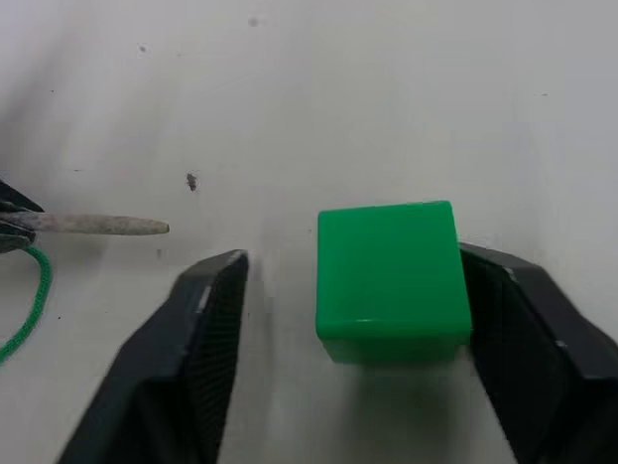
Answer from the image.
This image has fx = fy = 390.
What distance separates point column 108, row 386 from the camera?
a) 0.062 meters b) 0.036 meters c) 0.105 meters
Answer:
a) 0.062 meters
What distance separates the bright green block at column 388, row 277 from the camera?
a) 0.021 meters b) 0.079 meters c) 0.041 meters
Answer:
b) 0.079 meters
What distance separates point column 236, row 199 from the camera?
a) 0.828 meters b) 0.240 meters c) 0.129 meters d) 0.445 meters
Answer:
c) 0.129 meters
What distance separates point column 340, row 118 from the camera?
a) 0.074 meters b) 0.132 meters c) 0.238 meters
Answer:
b) 0.132 meters
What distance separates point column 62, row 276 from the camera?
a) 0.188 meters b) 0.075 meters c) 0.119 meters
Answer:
c) 0.119 meters
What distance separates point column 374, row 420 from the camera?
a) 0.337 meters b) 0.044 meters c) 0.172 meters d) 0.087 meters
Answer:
d) 0.087 meters
